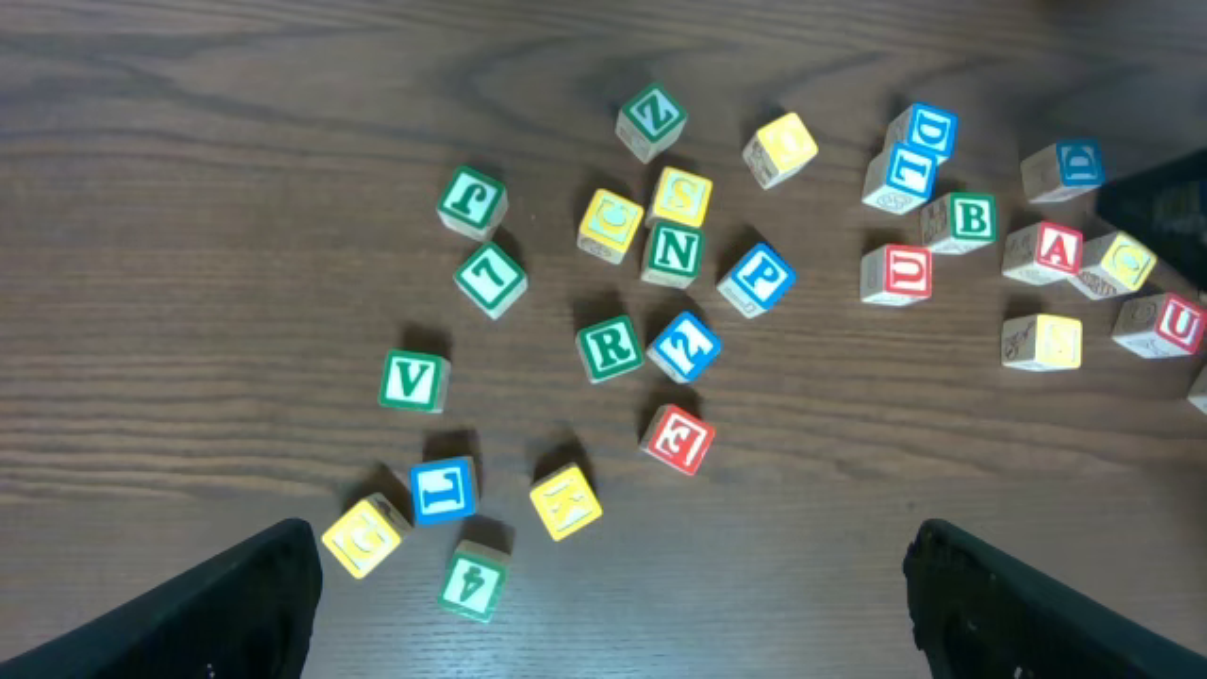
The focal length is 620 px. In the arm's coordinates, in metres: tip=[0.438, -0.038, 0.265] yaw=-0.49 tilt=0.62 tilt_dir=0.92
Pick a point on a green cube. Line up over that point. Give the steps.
Green cube: at (610, 347)
Where the gripper would land: (553, 471)
Offset right in the picture ≈ 0.031 m
Offset up in the picture ≈ 0.067 m
Picture right, in the arm's axes = (cos(yaw), sin(yaw)) = (cos(-0.49), sin(-0.49)) = (0.882, -0.471)
Picture up, in the arm's axes = (-sin(yaw), cos(yaw)) = (0.471, 0.882)
Move = offset right · picture right + offset up · picture up = 0.031 · (0.882, -0.471) + 0.067 · (0.471, 0.882) = (0.059, 0.044) m
Goal = tip + move = (0.438, -0.038) + (0.059, 0.044) = (0.497, 0.006) m
Distance to move = √(0.059² + 0.044²) = 0.074 m
Lined up before moving (within 0.02 m)? 0.074 ≥ 0.02, so no
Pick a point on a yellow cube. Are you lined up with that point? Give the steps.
Yellow cube: at (562, 498)
Where the gripper would land: (553, 471)
Offset right in the picture ≈ 0.006 m
Offset up in the picture ≈ -0.015 m
Picture right, in the arm's axes = (cos(yaw), sin(yaw)) = (cos(-0.49), sin(-0.49)) = (0.882, -0.471)
Picture up, in the arm's axes = (-sin(yaw), cos(yaw)) = (0.471, 0.882)
Move = offset right · picture right + offset up · picture up = 0.006 · (0.882, -0.471) + (-0.015) · (0.471, 0.882) = (-0.002, -0.016) m
Goal = tip + move = (0.438, -0.038) + (-0.002, -0.016) = (0.436, -0.054) m
Distance to move = √((-0.002)² + (-0.016)²) = 0.016 m
Lined up (within 0.02 m)? 0.016 < 0.02, so yes
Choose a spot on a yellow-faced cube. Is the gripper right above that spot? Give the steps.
Yellow-faced cube: at (685, 189)
Where the gripper would land: (553, 471)
Offset right in the picture ≈ 0.074 m
Offset up in the picture ≈ 0.162 m
Picture right, in the arm's axes = (cos(yaw), sin(yaw)) = (cos(-0.49), sin(-0.49)) = (0.882, -0.471)
Picture up, in the arm's axes = (-sin(yaw), cos(yaw)) = (0.471, 0.882)
Move = offset right · picture right + offset up · picture up = 0.074 · (0.882, -0.471) + 0.162 · (0.471, 0.882) = (0.142, 0.108) m
Goal = tip + move = (0.438, -0.038) + (0.142, 0.108) = (0.580, 0.070) m
Distance to move = √(0.142² + 0.108²) = 0.178 m
Lined up (within 0.02 m)? 0.178 ≥ 0.02, so no
